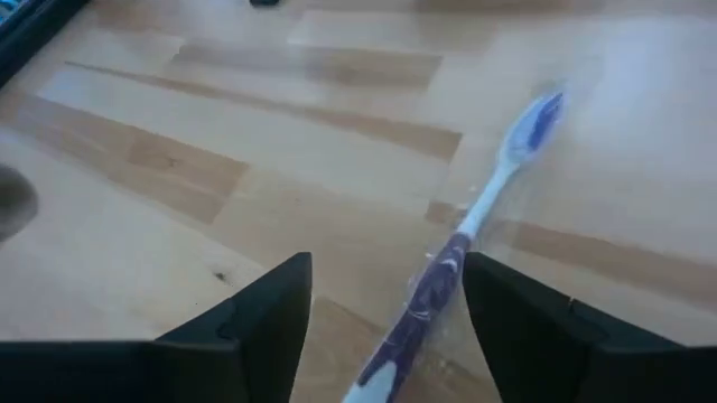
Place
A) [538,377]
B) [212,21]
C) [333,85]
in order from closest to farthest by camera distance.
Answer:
[538,377], [333,85], [212,21]

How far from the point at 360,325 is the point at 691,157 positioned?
12.9 cm

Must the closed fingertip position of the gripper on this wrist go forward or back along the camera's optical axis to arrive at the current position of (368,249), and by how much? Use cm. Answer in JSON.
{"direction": "forward", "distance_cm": 3.7}

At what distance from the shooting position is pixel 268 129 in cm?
20.2

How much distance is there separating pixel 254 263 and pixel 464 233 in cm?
9.1

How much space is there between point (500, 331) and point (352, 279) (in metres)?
0.068

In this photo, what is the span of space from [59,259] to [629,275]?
0.903ft

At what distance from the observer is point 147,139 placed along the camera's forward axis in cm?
23.6

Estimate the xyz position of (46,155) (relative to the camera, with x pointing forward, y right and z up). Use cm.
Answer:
(27.2, -23.8, 3.8)

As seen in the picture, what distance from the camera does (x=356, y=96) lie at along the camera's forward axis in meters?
0.191

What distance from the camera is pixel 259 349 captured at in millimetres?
62

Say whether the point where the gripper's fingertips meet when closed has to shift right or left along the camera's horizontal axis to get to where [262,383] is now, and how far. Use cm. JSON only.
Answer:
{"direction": "left", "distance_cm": 2.8}

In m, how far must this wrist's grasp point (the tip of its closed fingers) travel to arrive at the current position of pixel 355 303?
0.035

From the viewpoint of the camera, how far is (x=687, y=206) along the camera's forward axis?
116 millimetres

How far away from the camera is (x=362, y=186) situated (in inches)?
6.37

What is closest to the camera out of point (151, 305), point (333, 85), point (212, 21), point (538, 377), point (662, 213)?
point (538, 377)

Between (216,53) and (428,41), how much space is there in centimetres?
15.7

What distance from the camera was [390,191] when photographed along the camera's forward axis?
15.6 centimetres

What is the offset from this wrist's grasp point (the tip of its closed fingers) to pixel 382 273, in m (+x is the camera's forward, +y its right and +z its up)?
(0.030, -0.002, -0.007)

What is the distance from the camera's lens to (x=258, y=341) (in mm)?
61

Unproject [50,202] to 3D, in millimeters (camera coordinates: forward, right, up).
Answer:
(239, -207, 2)

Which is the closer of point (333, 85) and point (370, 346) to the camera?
point (370, 346)

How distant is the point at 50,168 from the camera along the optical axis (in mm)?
260

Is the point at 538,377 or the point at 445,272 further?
the point at 445,272

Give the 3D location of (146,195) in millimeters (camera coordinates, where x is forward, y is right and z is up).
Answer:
(210, -125, 6)

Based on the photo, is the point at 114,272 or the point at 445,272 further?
the point at 114,272

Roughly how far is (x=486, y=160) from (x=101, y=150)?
0.832 ft
